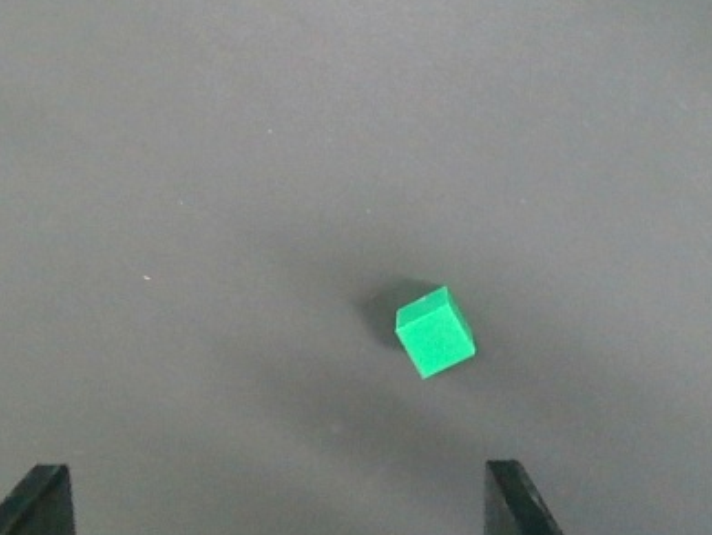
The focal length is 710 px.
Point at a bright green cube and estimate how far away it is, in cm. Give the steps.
Location: (435, 333)
Edges: (404, 347), (463, 318)
Apparent size = √((463 − 404)² + (347 − 318)²) = 66 px
Real size ≈ 3.9 cm
Depth = focal length × real size / apparent size = 710 × 3.9 / 66 = 42.0 cm
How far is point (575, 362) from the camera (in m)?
0.45
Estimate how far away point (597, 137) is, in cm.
41.2
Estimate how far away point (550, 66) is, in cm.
40.5
